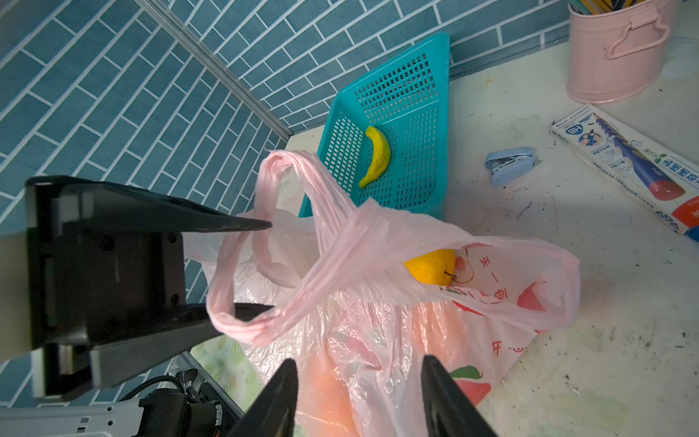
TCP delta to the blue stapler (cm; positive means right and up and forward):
[22, 1, 29]
